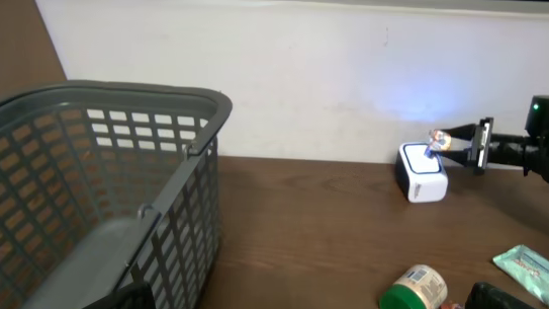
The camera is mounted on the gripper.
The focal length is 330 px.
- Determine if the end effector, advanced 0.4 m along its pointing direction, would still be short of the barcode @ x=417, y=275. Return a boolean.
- False
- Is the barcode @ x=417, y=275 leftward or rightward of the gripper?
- From what I can see, right.
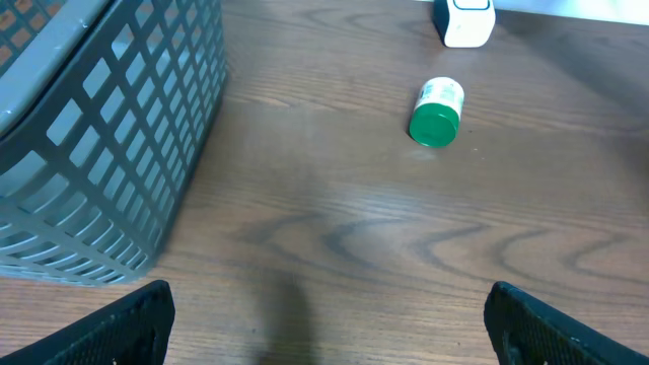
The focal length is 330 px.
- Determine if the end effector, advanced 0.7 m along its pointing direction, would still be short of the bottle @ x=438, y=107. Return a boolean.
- False
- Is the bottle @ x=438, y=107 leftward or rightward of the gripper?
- From what I can see, right.
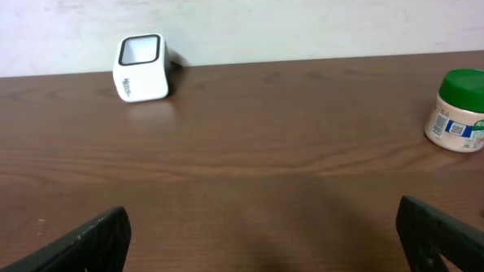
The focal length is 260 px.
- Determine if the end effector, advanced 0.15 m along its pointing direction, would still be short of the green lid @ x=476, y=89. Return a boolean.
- True
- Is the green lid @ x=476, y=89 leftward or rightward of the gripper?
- From what I can see, right.
